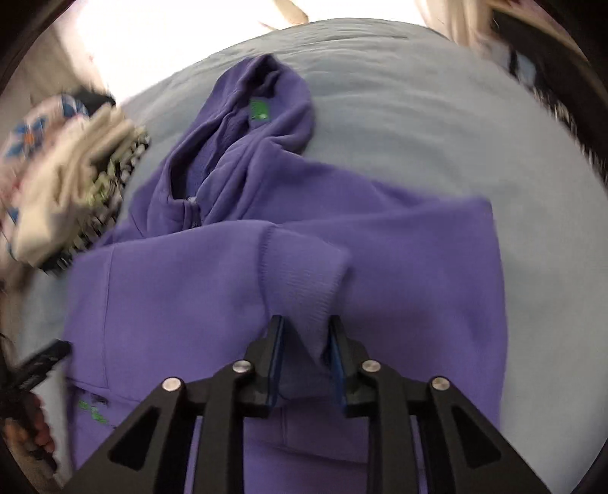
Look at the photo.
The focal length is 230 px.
Q: Q: distance between the spot at pixel (298, 266) and the spot at pixel (433, 222) (inches)? Use a full sentence.
A: Taking depth into account, the spot at pixel (298, 266) and the spot at pixel (433, 222) are 4.1 in apart.
Q: From the spot at pixel (197, 361), how far is the spot at pixel (471, 163) (inches)? Use a full sentence.
A: A straight line from the spot at pixel (197, 361) to the spot at pixel (471, 163) would be 12.3 in long.
Q: depth of the spot at pixel (197, 361)
Measure in inches. Use a full sentence.
A: The spot at pixel (197, 361) is at a depth of 5.5 in.
